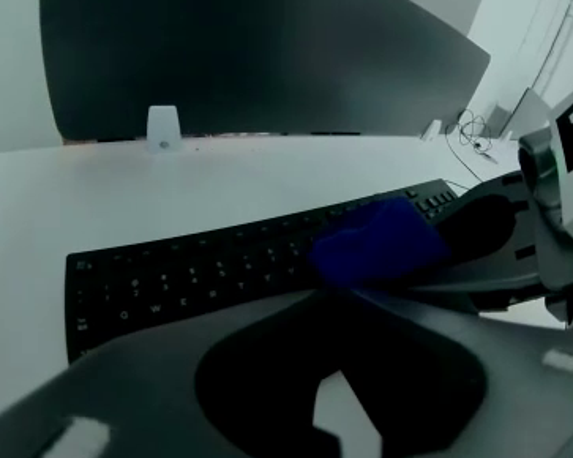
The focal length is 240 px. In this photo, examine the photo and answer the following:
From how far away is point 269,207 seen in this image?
0.26 meters

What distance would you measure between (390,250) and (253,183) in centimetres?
18.7

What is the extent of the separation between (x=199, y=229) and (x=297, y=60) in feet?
0.78

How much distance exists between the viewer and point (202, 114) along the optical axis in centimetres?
28.1

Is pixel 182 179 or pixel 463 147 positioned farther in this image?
pixel 463 147

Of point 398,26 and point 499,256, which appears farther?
point 398,26

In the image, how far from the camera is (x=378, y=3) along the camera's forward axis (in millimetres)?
214

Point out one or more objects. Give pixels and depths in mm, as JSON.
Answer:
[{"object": "keyboard", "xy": [180, 274], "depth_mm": 167}, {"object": "cloth", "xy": [379, 245], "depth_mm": 147}]

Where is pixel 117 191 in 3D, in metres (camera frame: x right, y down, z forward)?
(-0.182, -0.032, 0.238)

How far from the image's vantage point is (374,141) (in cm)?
42.3

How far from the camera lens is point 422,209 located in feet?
0.86

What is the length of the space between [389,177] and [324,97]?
0.536ft

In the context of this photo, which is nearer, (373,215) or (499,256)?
(499,256)

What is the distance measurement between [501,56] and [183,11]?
928 mm

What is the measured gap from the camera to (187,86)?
244mm

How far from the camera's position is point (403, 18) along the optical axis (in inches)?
9.32

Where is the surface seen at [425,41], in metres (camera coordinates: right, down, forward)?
(0.228, -0.313, 0.278)

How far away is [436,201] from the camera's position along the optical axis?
0.904 feet
